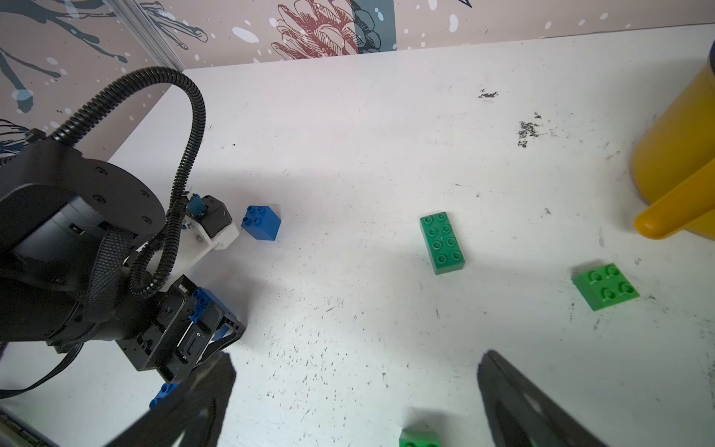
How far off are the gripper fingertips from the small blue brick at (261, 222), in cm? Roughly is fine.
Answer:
It measures 28 cm.
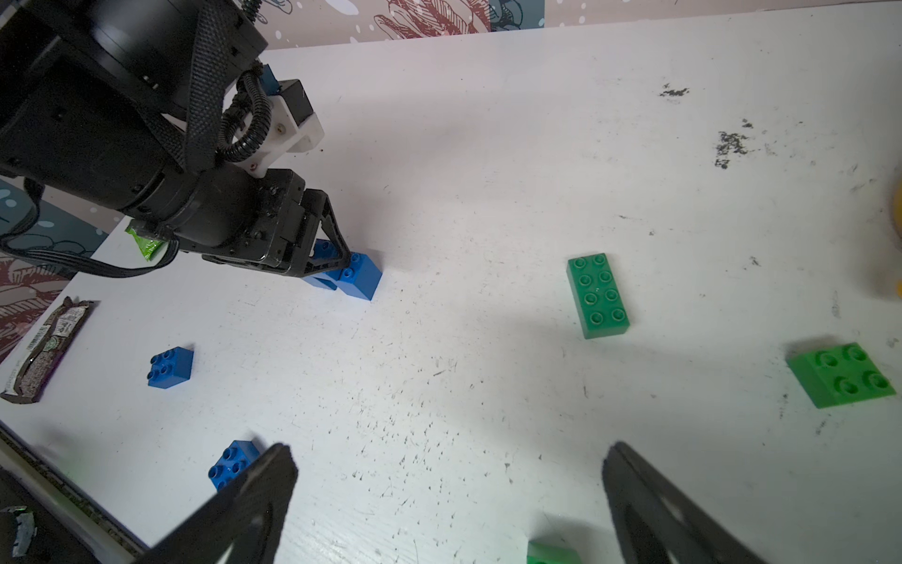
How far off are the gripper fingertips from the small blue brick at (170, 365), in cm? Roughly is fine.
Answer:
It measures 38 cm.
